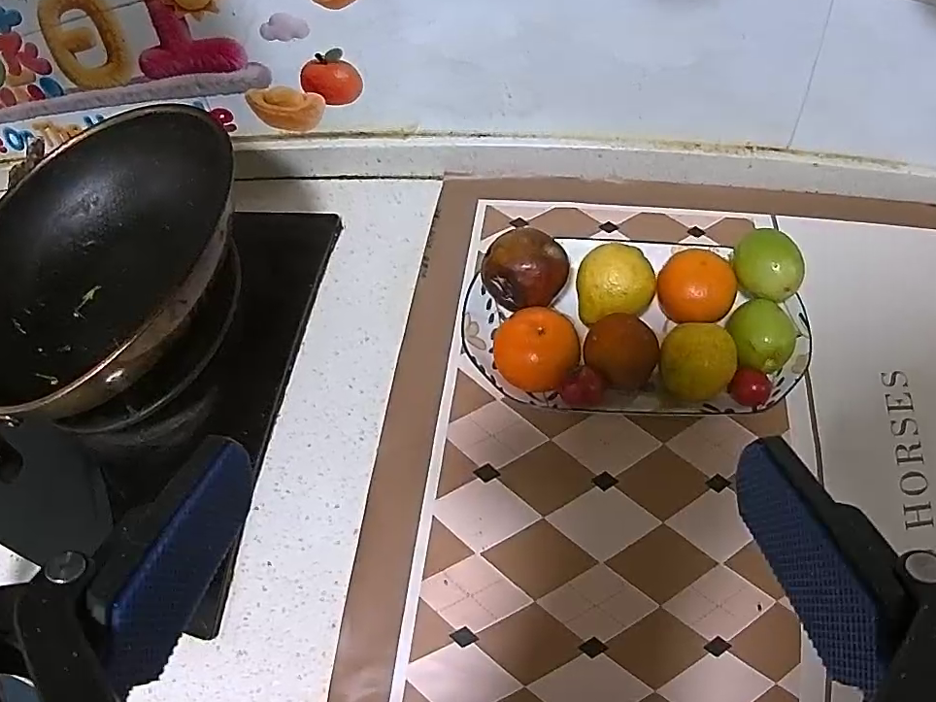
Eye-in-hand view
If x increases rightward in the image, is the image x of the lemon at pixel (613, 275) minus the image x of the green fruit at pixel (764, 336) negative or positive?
negative

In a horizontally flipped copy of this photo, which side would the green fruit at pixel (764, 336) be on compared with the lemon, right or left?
left

